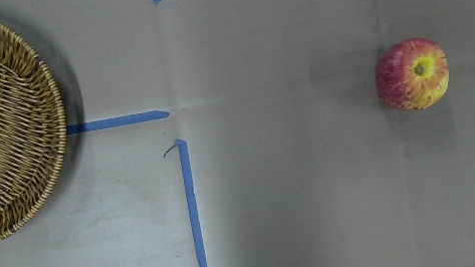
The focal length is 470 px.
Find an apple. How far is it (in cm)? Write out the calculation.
Position in the image: (412, 71)
Opposite edges: (377, 74), (448, 74)
Size in pixels = 448 − 377 = 71 px
Physical size ≈ 6.5 cm
Depth = focal length × physical size / size in pixels = 470 × 6.5 / 71 = 43.0 cm
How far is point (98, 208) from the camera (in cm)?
51.6
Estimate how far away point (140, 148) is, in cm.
51.2
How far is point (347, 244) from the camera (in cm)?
51.9
